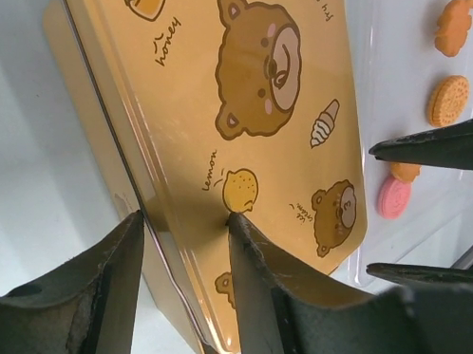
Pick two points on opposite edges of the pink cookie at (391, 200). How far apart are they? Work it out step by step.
True size ≈ 3.8 cm
Edges: (385, 218), (400, 181)
Apparent size = √((400 − 385)² + (218 − 181)²) = 40 px
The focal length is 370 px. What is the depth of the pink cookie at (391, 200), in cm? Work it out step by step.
Depth = focal length × true size / apparent size = 370 × 3.8 / 40 = 35.1 cm
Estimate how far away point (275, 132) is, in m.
0.17
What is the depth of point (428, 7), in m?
0.30
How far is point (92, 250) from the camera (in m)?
0.10
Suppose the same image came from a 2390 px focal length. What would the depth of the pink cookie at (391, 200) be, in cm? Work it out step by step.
Depth = focal length × true size / apparent size = 2390 × 3.8 / 40 = 227.1 cm
